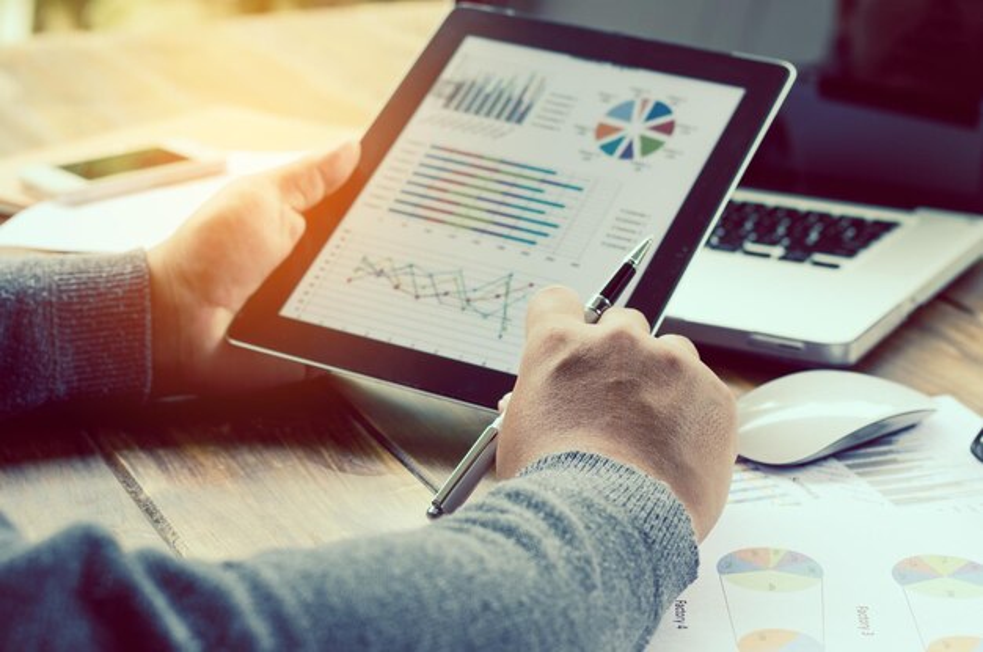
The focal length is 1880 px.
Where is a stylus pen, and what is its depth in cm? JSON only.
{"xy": [490, 435], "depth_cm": 77.6}
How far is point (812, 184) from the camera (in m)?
1.112
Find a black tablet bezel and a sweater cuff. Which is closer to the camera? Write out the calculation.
Black tablet bezel: at (394, 120), depth ≈ 92.6 cm
Sweater cuff: at (633, 505), depth ≈ 69.1 cm
Comparison: 69.1 < 92.6
Closer to the camera: sweater cuff
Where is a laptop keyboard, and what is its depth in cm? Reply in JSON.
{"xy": [795, 233], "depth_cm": 101.5}
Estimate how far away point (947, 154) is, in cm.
108.0
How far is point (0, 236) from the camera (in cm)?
97.4
